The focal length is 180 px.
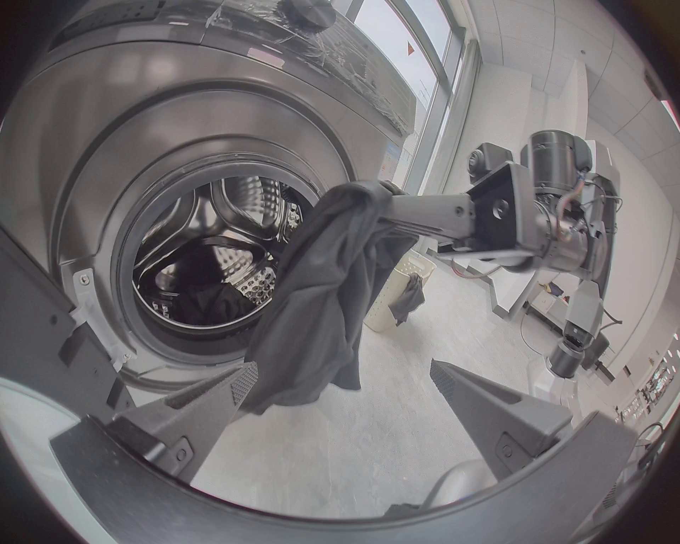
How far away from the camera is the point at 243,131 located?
138 mm

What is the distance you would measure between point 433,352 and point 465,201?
0.986 metres

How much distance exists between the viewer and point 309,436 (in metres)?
0.429

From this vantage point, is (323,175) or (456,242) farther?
(323,175)

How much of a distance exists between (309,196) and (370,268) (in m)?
0.157

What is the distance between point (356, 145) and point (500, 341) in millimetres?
1683

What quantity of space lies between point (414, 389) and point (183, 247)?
0.935 m

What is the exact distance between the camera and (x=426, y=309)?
4.029 feet

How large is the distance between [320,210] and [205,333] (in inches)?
12.70

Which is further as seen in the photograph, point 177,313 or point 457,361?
point 457,361

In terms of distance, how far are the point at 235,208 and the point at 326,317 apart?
1.469ft

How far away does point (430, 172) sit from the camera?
1.752 m

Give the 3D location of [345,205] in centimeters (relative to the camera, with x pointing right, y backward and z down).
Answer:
(0.4, -11.6, -4.3)

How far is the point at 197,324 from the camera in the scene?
356 millimetres

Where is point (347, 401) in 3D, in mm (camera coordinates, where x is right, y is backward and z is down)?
(28, -559, 452)

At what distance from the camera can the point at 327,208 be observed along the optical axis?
4.84 inches

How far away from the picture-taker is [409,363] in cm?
76.8

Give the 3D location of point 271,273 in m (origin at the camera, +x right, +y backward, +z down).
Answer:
(-0.222, -0.583, 0.005)

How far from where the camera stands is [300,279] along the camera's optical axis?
0.124 m

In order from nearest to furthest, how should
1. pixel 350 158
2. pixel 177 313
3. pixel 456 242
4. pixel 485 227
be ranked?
pixel 485 227
pixel 456 242
pixel 350 158
pixel 177 313

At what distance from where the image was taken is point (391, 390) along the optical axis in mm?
631

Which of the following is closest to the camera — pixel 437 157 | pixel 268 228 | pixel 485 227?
pixel 485 227

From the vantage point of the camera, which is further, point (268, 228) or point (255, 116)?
point (268, 228)
